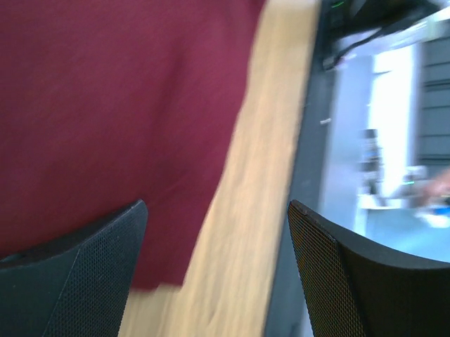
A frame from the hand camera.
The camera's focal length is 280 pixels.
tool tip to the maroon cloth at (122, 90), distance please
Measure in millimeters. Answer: The maroon cloth at (122, 90) is 76 mm away.
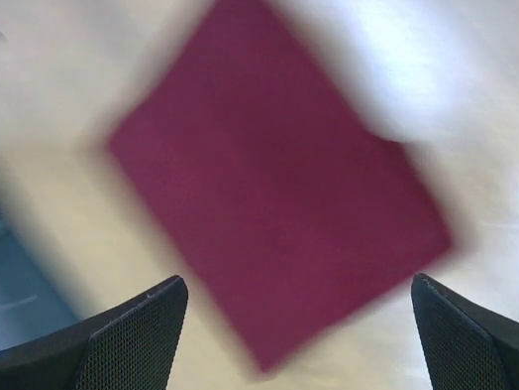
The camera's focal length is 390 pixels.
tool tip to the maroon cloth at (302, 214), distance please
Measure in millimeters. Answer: The maroon cloth at (302, 214) is 168 mm away.
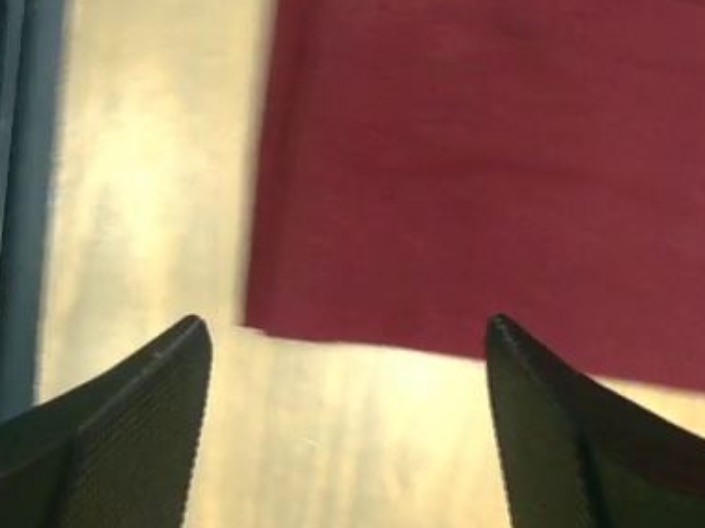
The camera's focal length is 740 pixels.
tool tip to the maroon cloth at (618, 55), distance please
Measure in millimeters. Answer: The maroon cloth at (618, 55) is 110 mm away.
